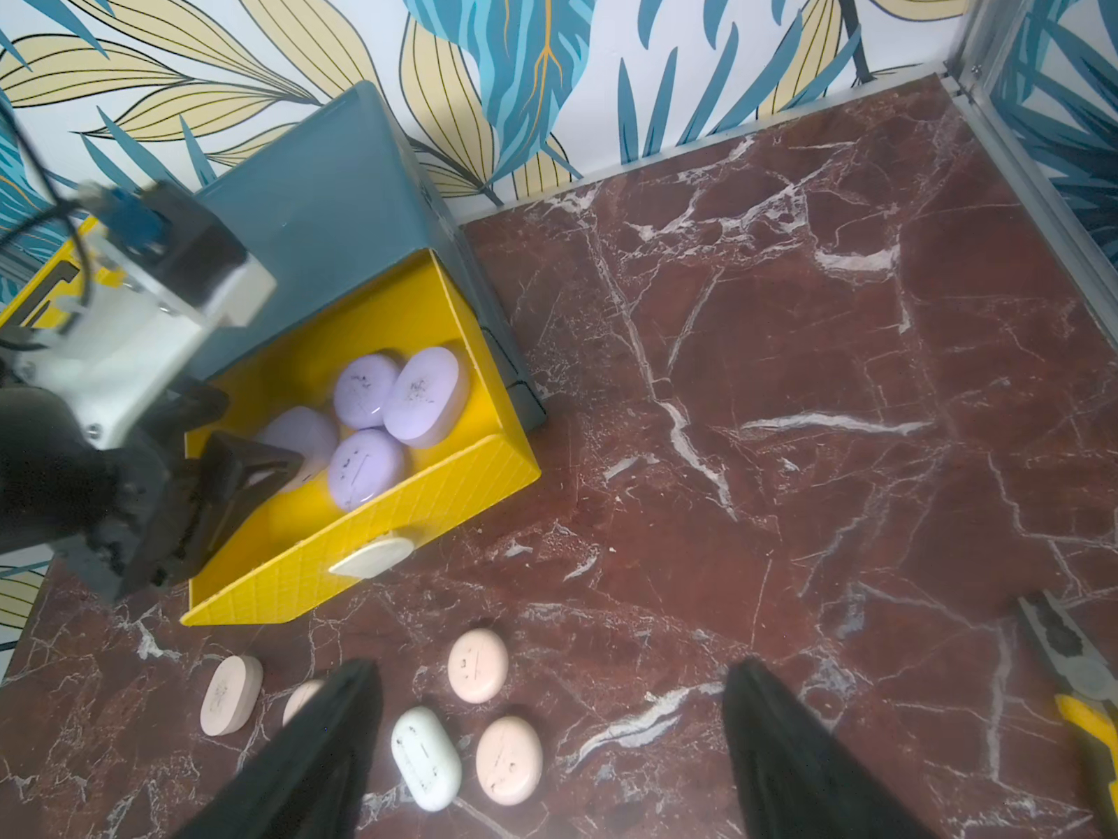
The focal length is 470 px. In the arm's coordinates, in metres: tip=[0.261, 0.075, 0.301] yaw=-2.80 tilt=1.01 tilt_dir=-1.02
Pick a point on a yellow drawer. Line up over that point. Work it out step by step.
Yellow drawer: pixel (263, 581)
Going straight down, the gripper lands at: (675, 693)
Error right in the picture: about -0.178 m
Error up in the picture: about 0.043 m
Picture right, in the arm's axes = (cos(yaw), sin(yaw)) = (cos(-2.80), sin(-2.80)) = (-0.942, -0.335)
Picture up, in the arm's axes = (-sin(yaw), cos(yaw)) = (0.335, -0.942)
Move = error right * picture right + error up * picture up = -0.178 * (-0.942, -0.335) + 0.043 * (0.335, -0.942) = (0.182, 0.019) m
Target = tip + move = (0.261, 0.075) + (0.182, 0.019) = (0.443, 0.094) m
Distance to move = sqrt(0.182^2 + 0.019^2) = 0.183 m
Already lined up (within 0.02 m)? 0.183 >= 0.02, so no
